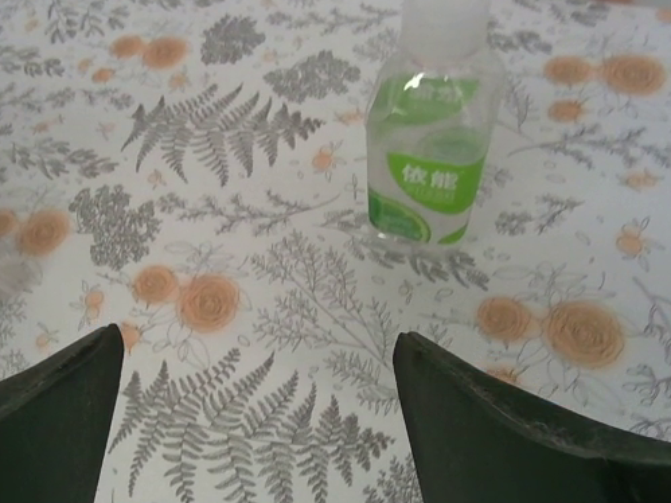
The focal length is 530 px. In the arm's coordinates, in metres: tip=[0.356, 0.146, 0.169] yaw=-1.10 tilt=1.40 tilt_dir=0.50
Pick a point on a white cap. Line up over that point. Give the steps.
White cap: pixel (447, 6)
Where the gripper would land: (314, 456)
Error right in the image ≈ 0.073 m
Error up in the image ≈ 0.130 m
Image right, in the arm's axes = (cos(yaw), sin(yaw)) = (cos(-1.10), sin(-1.10)) = (0.454, -0.891)
Image up, in the arm's axes = (-sin(yaw), cos(yaw)) = (0.891, 0.454)
Move = error right × image right + error up × image up = 0.073 × (0.454, -0.891) + 0.130 × (0.891, 0.454) = (0.149, -0.006) m
New position = tip + move = (0.356, 0.146) + (0.149, -0.006) = (0.505, 0.140) m
Length of the move = √(0.149² + (-0.006)²) = 0.149 m
Lined up already (within 0.02 m)? 0.149 ≥ 0.02, so no
